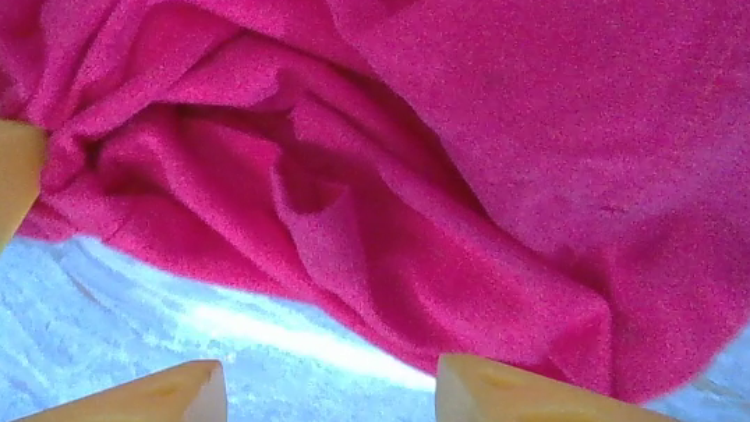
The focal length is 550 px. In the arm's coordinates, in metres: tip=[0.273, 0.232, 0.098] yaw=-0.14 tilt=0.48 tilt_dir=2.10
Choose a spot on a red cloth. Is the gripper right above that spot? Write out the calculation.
Red cloth: at (432, 92)
Where the gripper would land: (386, 304)
Offset right in the image ≈ 0.015 m
Offset up in the image ≈ 0.052 m
Image right, in the arm's axes = (cos(yaw), sin(yaw)) = (cos(-0.14), sin(-0.14)) = (0.990, -0.140)
Image up, in the arm's axes = (-sin(yaw), cos(yaw)) = (0.140, 0.990)
Move = offset right × image right + offset up × image up = 0.015 × (0.990, -0.140) + 0.052 × (0.140, 0.990) = (0.022, 0.049) m
New position = tip + move = (0.273, 0.232) + (0.022, 0.049) = (0.295, 0.281) m
Distance to move = √(0.022² + 0.049²) = 0.054 m
Lined up (within 0.02 m)? 0.054 ≥ 0.02, so no
